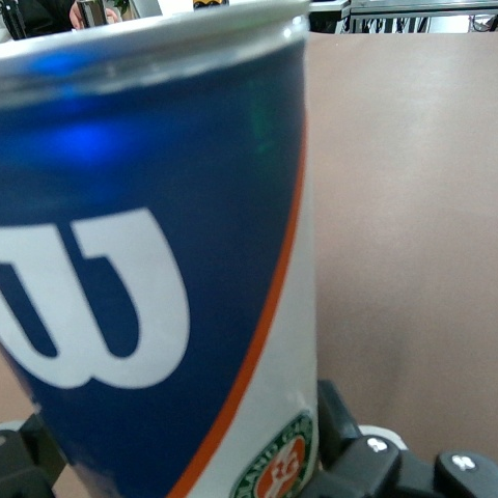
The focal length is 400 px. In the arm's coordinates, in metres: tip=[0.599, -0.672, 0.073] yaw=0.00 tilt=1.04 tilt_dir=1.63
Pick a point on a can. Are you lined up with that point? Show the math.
Can: pixel (103, 178)
Where the gripper would land if lowered straight down: (200, 405)
Gap right in the picture ≈ 0.001 m
Gap up in the picture ≈ -0.033 m, after correcting for the viewing angle (in raw pixels, the point is above the landing spot)
Picture right, in the arm's axes = (cos(yaw), sin(yaw)) = (cos(0.00), sin(0.00)) = (1.000, 0.000)
Picture up, in the arm's axes = (-sin(yaw), cos(yaw)) = (0.000, 1.000)
Move = gap right × picture right + gap up × picture up = 0.001 × (1.000, 0.000) + (-0.033) × (0.000, 1.000) = (0.001, -0.033) m
Goal = tip + move = (0.599, -0.672) + (0.001, -0.033) = (0.600, -0.705) m
Length of the move = √(0.001² + (-0.033)²) = 0.033 m
Lined up (within 0.02 m)? 0.033 ≥ 0.02, so no
